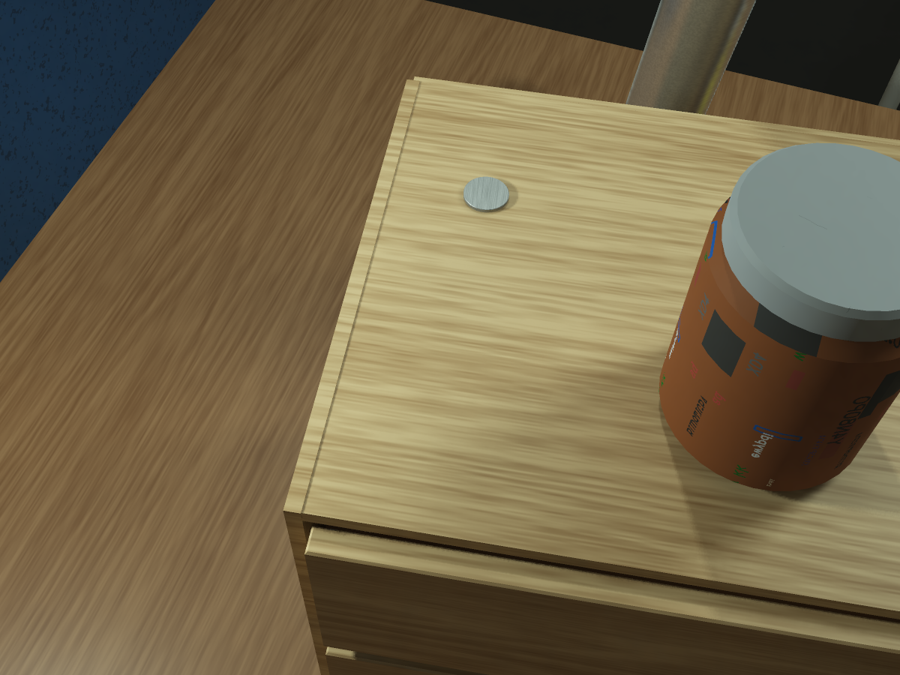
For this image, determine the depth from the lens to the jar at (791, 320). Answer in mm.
327 mm
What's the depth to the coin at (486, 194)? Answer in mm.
490 mm
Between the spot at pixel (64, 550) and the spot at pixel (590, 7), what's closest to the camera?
the spot at pixel (64, 550)
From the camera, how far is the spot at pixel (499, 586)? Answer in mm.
390 mm
